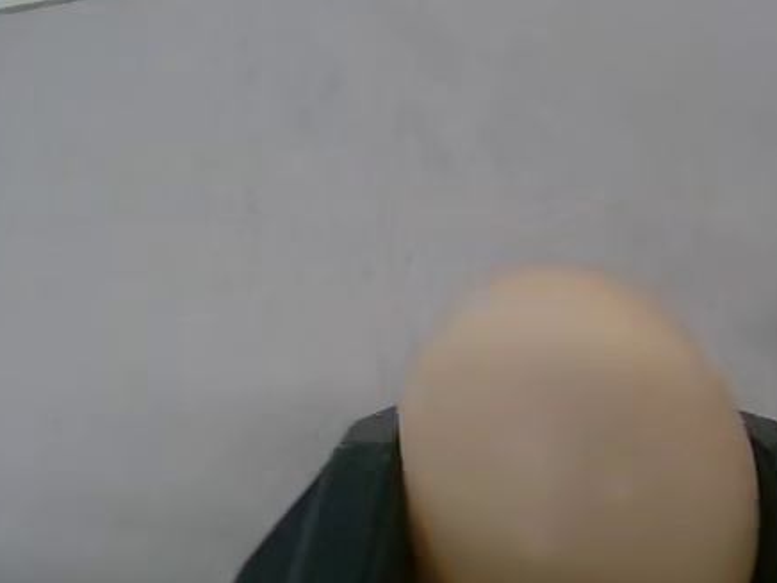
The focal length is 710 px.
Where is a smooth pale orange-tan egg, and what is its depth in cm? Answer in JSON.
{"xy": [580, 469], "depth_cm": 6.7}
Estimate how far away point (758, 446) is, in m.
0.08
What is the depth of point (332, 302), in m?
0.11
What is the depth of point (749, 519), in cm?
7.1
